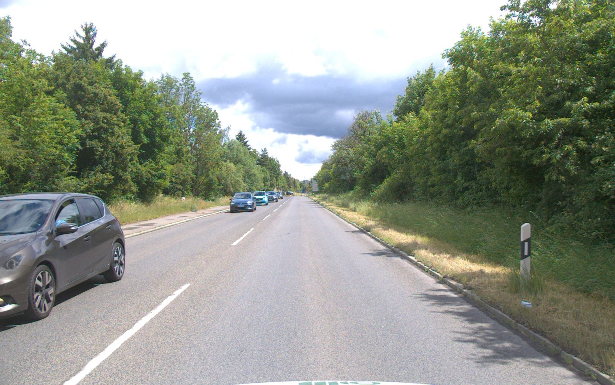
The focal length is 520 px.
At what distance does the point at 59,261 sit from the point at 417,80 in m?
47.0

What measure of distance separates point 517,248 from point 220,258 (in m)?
6.64

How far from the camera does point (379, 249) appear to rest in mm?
13693

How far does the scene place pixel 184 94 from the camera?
189ft

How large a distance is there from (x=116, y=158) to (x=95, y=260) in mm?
25304

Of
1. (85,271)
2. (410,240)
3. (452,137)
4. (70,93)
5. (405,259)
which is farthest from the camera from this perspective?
(70,93)

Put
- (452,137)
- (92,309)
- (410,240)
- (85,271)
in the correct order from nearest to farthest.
(92,309) → (85,271) → (410,240) → (452,137)

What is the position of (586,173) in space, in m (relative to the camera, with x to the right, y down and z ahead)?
(5.75, -0.31, 10.86)

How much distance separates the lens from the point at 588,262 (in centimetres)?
939

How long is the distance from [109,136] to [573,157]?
26489 millimetres

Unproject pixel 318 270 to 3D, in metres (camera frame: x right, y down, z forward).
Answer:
(0.12, 1.49, 9.90)

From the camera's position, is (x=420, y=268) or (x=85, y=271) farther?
(x=420, y=268)

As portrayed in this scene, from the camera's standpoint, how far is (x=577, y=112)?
1110 cm

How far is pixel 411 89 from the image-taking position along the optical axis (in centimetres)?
5100

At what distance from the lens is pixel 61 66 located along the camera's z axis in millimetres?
30790

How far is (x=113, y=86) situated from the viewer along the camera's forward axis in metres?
37.7

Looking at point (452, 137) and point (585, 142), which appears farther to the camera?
point (452, 137)

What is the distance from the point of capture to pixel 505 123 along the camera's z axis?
11.6 meters

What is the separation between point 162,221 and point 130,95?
13075mm

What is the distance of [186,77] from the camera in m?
58.9

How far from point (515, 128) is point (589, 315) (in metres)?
8.07

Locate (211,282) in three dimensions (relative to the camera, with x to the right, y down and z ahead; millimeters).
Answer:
(-1690, 1480, 8678)
